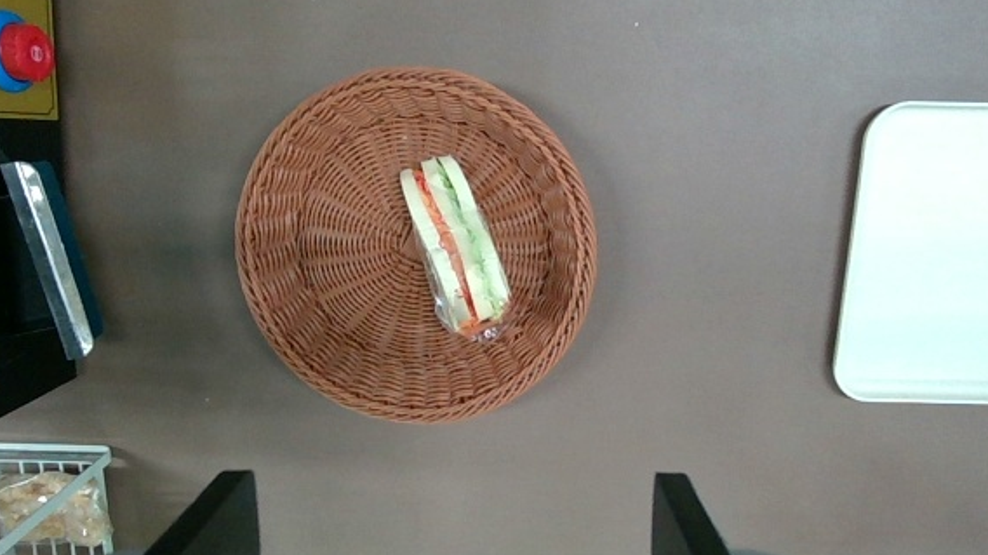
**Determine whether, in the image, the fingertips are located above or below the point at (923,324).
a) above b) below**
b

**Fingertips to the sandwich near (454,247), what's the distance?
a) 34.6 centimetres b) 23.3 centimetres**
a

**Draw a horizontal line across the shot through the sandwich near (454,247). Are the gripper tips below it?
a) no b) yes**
b

